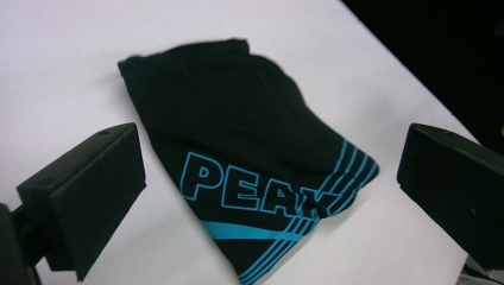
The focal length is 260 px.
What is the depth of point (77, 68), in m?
0.23
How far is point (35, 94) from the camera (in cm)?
20.8
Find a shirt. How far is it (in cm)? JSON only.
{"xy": [238, 156], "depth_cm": 22.7}
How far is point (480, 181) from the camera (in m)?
0.07
